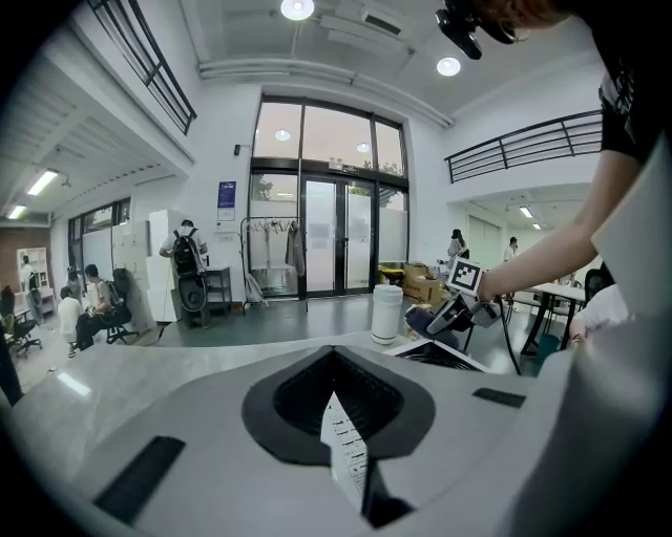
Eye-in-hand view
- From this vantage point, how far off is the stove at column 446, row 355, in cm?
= 26.9
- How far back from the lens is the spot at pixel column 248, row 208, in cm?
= 252.5
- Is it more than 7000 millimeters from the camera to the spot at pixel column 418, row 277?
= no
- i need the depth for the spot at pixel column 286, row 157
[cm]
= 252.6
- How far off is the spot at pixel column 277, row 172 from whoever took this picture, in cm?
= 257.4
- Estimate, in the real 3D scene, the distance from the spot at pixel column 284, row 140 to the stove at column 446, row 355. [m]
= 3.660
